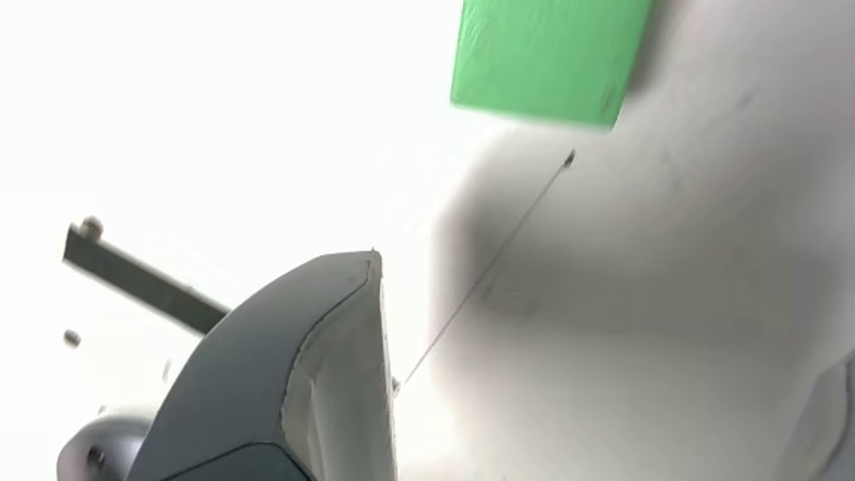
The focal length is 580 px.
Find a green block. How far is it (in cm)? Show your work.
Location: (552, 21)
Edges: (462, 16), (639, 42)
Apparent size = sqrt((639 - 462)**2 + (42 - 16)**2) = 179 px
Actual size ~ 3.9 cm
Distance = focal length * actual size / apparent size = 580 * 3.9 / 179 = 12.6 cm
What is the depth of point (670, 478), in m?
0.229
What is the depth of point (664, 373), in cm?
20.7
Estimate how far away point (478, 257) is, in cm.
20.1
